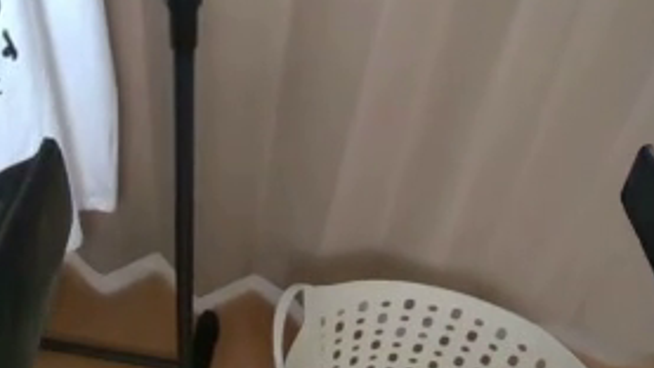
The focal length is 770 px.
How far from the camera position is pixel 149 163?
119.9 cm

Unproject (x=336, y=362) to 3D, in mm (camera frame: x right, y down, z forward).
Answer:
(14, 294, 1228)

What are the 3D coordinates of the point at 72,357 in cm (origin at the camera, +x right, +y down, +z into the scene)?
(-42.0, 28.6, 120.8)

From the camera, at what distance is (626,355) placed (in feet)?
4.623

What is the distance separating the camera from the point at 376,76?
1036mm

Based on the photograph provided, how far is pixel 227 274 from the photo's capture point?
136.5 cm

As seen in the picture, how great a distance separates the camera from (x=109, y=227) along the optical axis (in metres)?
1.303

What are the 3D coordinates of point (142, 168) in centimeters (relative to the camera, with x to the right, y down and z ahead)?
(-29.9, -2.3, 120.9)

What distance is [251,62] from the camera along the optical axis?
1030 mm

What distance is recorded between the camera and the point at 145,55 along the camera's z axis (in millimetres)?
1045

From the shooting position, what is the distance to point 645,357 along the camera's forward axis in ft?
4.610

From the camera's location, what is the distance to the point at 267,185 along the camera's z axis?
1.203 metres
